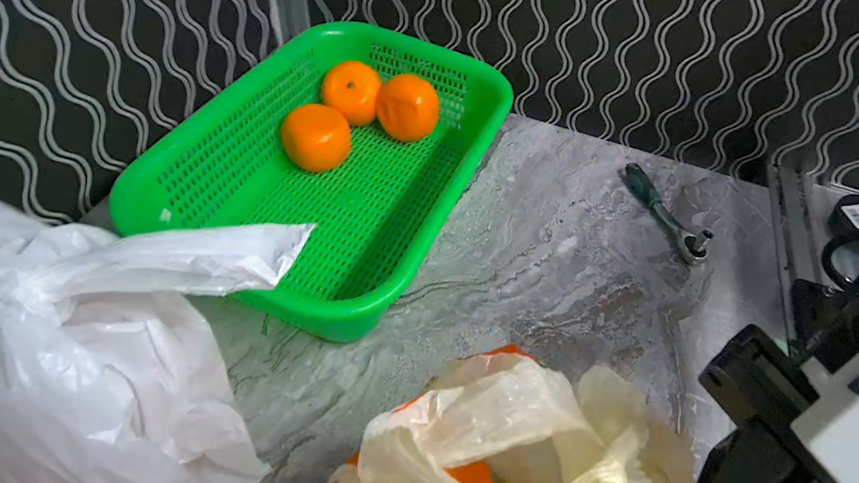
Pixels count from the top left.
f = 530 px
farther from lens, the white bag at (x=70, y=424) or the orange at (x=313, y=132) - The orange.
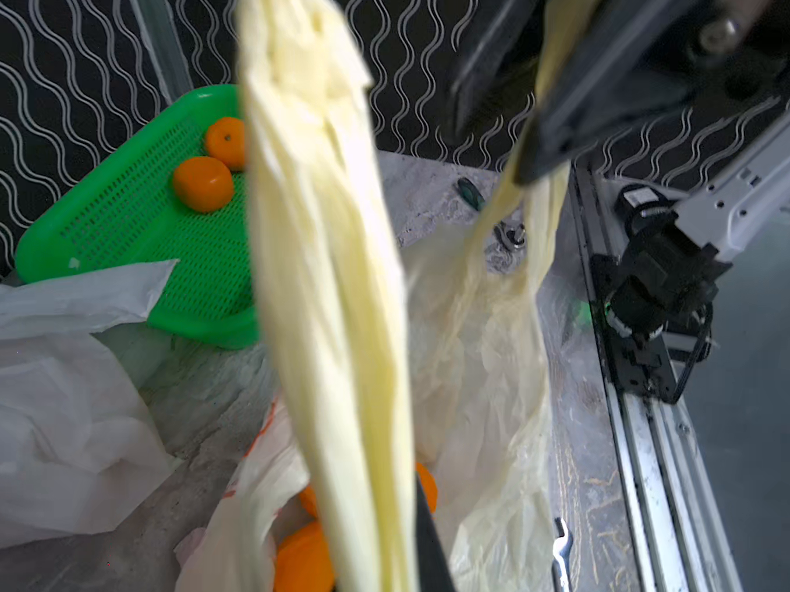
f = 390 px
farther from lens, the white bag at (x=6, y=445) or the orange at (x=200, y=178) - The orange.
